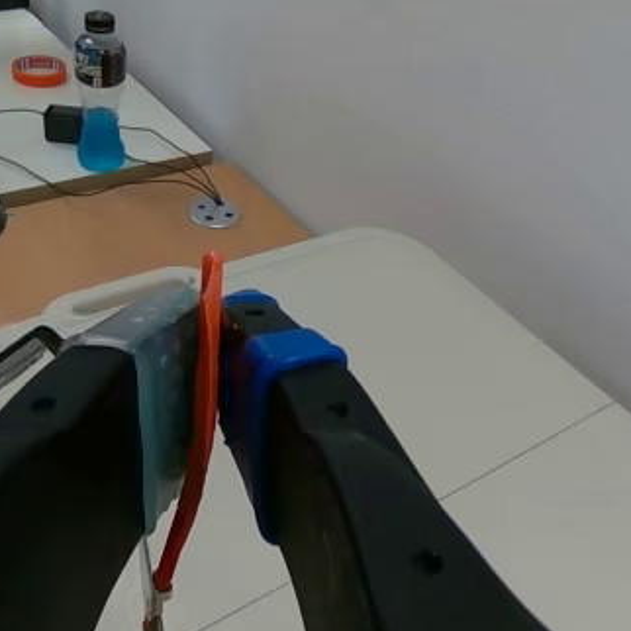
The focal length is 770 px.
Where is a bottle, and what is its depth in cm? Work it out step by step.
Pixel: (100, 51)
Endpoints: (100, 12), (100, 171)
Span in the image = 171 - 12 = 159 px
Actual span ≈ 22.3 cm
Distance = focal length * actual span / span in the image = 770 * 22.3 / 159 = 108.0 cm
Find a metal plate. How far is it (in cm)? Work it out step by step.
Pixel: (212, 214)
Endpoints: (189, 208), (241, 218)
Span in the image = sqrt((241 - 189)^2 + (218 - 208)^2) = 53 px
Actual span ≈ 7.5 cm
Distance = focal length * actual span / span in the image = 770 * 7.5 / 53 = 109.0 cm
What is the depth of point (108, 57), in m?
1.018
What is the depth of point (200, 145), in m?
1.206
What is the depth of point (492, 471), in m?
0.528
